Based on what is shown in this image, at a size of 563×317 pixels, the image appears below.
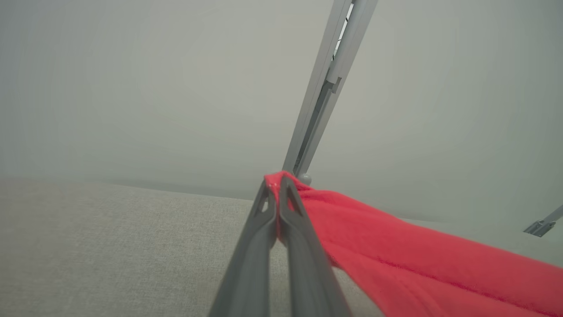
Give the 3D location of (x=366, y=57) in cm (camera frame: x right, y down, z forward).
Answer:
(16.6, -18.3, 42.5)

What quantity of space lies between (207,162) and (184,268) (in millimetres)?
354

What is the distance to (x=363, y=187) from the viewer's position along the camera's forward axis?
0.621m

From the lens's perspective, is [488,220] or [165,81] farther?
[488,220]

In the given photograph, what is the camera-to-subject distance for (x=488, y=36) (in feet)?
1.332

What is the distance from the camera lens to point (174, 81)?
42.2 cm

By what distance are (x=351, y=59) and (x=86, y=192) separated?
472mm

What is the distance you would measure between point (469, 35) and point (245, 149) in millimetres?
511

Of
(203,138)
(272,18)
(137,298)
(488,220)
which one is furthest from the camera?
(488,220)

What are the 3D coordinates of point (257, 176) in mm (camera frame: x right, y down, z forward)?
(-60, 65, 571)

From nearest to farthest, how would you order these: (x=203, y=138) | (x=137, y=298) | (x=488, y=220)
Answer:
(x=137, y=298), (x=203, y=138), (x=488, y=220)

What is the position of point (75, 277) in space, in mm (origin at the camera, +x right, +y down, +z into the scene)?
(-175, 108, 176)

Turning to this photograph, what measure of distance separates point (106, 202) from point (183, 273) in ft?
0.465

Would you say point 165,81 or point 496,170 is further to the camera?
point 496,170

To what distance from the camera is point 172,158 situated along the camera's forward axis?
0.525 m

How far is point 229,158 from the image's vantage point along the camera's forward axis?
20.98 inches

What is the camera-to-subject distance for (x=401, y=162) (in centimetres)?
57.1

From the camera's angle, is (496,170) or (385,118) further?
(496,170)

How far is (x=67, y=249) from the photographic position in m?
0.195

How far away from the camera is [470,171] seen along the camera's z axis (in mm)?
598

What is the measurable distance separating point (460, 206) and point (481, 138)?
25.8 centimetres

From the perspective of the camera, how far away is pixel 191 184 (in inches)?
22.54

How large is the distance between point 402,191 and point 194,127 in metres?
0.590
